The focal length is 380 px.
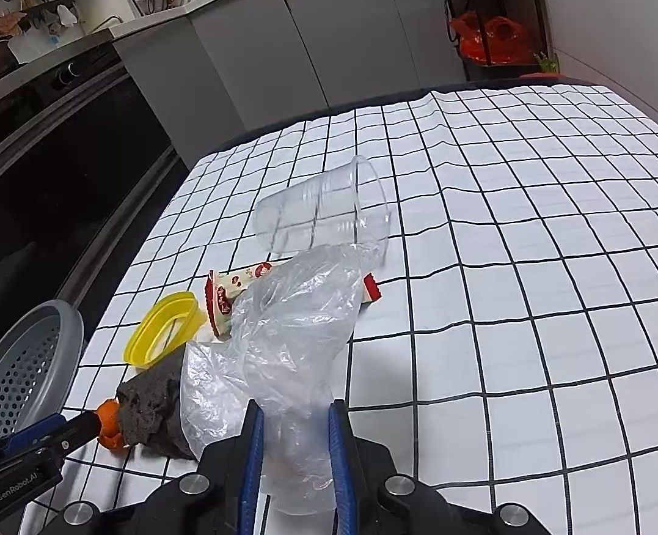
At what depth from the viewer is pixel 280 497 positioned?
0.433ft

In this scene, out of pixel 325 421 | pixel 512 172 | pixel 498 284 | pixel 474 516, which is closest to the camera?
pixel 474 516

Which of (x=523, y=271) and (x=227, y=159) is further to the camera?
(x=227, y=159)

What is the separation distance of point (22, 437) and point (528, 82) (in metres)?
0.724

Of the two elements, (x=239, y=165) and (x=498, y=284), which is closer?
(x=498, y=284)

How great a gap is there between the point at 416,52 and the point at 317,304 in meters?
1.340

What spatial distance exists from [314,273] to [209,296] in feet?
0.383

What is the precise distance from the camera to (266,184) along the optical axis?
43.7 centimetres

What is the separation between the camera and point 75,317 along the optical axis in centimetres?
34.0

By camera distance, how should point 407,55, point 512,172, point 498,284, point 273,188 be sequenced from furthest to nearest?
point 407,55 > point 273,188 > point 512,172 > point 498,284

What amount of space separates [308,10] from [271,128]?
2.795ft

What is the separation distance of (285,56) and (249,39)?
0.482 feet

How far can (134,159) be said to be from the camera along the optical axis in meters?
0.816

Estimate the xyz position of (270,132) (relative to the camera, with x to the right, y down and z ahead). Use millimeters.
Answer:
(-88, -217, 570)

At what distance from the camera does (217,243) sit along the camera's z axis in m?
0.372

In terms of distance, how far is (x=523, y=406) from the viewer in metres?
0.168

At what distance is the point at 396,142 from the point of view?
0.417 metres

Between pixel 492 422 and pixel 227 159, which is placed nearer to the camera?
pixel 492 422

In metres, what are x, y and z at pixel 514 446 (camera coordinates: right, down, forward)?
(0.094, 0.083, 0.154)

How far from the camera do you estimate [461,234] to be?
0.891 feet

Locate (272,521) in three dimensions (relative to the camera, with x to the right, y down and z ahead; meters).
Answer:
(-0.027, 0.129, 0.159)

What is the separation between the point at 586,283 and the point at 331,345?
189 millimetres

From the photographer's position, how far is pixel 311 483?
0.432ft
